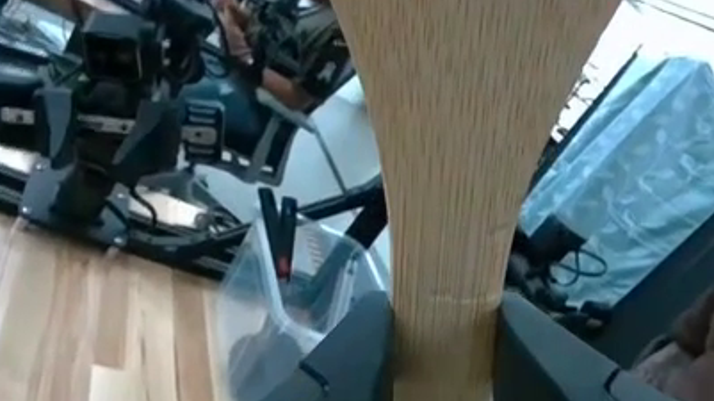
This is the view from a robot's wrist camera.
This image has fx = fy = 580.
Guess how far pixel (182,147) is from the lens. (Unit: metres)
0.539
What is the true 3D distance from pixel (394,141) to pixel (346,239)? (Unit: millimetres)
760
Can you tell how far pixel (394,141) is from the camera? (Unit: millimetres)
86
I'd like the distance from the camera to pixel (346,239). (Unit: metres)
0.842
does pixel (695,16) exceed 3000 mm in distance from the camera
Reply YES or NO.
YES.
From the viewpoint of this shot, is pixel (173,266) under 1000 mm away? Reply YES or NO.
YES.
